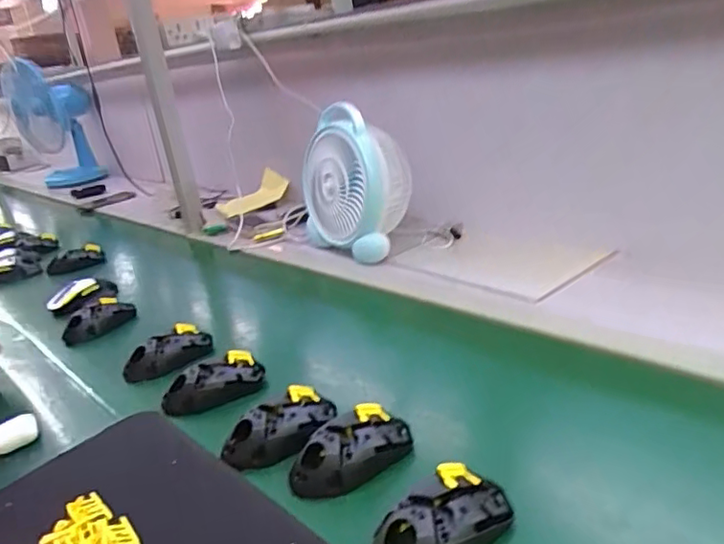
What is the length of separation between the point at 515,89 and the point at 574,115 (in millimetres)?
113

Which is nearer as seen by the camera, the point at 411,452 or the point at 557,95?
the point at 411,452

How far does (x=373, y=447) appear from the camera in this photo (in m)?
0.504

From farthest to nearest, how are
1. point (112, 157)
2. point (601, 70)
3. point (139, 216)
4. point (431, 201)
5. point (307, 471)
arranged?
1. point (112, 157)
2. point (139, 216)
3. point (431, 201)
4. point (601, 70)
5. point (307, 471)

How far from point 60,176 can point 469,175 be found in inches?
66.79

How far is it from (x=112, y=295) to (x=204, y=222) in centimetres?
33.7

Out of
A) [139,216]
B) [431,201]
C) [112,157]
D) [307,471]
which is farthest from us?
[112,157]

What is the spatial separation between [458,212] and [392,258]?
258mm

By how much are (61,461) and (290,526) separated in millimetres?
279

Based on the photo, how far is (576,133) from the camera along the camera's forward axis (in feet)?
3.444

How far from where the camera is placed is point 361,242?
39.95 inches

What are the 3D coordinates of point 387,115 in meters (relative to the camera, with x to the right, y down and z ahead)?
(0.050, -0.311, 1.150)

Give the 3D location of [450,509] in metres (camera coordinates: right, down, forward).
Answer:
(0.064, 0.171, 0.418)

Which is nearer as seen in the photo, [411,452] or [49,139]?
[411,452]

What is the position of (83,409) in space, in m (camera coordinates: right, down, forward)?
(-0.405, 0.200, 0.842)

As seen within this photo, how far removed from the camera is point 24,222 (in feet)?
6.270

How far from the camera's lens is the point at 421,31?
3.294ft

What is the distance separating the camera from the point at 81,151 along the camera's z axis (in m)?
2.107

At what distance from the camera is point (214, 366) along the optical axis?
672mm

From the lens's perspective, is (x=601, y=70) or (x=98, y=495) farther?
(x=601, y=70)

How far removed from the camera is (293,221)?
1.199 m

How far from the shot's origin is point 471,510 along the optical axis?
0.418m

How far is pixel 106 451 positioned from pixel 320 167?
634 millimetres
